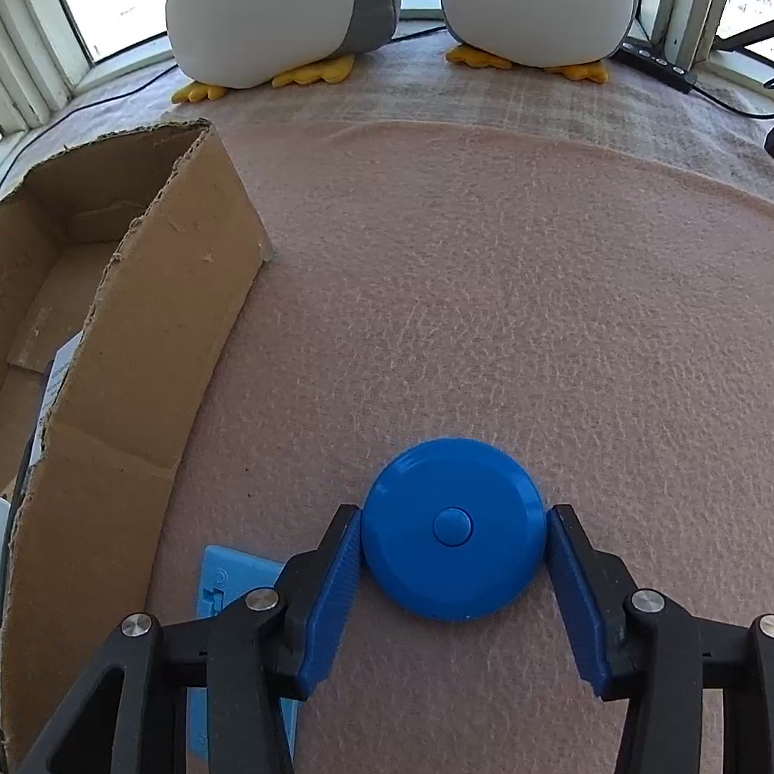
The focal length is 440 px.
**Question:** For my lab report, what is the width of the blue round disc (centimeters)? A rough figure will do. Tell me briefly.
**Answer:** That'd be about 5 centimeters.

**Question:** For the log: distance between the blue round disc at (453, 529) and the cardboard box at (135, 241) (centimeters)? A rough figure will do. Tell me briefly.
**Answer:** The distance is about 11 centimeters.

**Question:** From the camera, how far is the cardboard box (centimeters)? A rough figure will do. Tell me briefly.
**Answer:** 9 centimeters.

